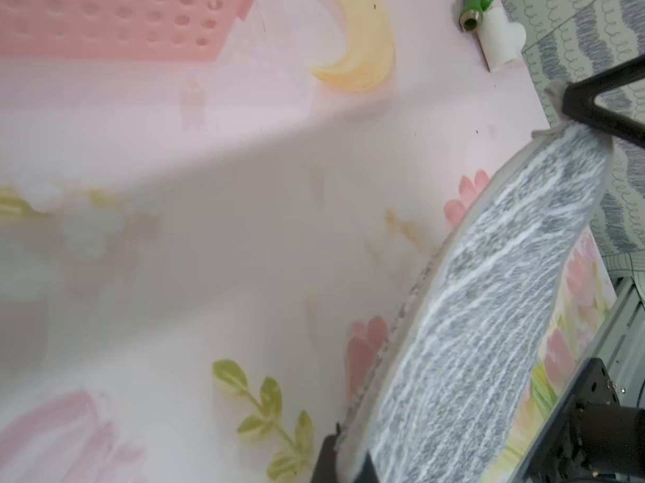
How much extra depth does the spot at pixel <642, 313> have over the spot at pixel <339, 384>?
28 cm.
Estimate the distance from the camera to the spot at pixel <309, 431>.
23 cm.
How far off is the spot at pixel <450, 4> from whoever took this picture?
43 cm.
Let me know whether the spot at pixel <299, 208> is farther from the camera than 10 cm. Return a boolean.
True
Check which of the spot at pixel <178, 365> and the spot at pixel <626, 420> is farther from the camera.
The spot at pixel <626, 420>.
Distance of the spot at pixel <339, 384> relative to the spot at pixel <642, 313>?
58 cm.
